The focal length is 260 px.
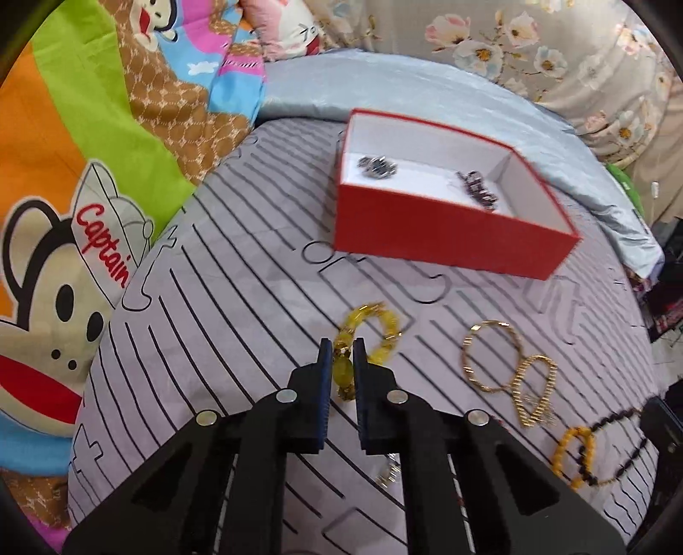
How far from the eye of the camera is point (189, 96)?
0.880ft

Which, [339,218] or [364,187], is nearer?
[364,187]

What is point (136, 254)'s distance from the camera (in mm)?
194

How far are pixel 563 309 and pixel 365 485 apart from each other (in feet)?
0.811

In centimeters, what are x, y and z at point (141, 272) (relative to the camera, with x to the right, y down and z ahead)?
(-17.6, -0.4, 18.2)

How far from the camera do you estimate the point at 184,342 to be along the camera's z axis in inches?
6.10

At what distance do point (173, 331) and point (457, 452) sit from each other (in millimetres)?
184

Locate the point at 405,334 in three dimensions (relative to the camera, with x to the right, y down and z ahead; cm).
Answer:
(4.4, 4.0, 17.7)

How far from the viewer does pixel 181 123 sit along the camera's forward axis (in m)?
0.282

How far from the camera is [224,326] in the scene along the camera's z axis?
16.6cm

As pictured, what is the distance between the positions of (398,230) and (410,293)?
4.9cm

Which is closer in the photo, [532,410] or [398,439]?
[398,439]

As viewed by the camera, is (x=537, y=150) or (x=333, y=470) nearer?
(x=333, y=470)

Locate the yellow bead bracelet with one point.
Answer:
(371, 337)

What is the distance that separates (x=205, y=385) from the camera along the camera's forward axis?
5.56 inches

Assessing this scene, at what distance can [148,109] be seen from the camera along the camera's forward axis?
0.212m

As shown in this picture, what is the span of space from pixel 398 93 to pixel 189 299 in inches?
20.49

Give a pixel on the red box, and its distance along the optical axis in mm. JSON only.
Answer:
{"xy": [448, 232], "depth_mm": 183}

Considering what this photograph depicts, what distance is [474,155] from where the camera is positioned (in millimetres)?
294
